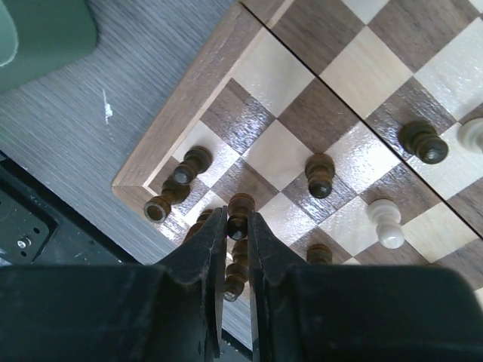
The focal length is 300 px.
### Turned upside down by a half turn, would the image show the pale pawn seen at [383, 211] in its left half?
yes

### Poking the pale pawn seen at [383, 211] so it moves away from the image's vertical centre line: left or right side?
left

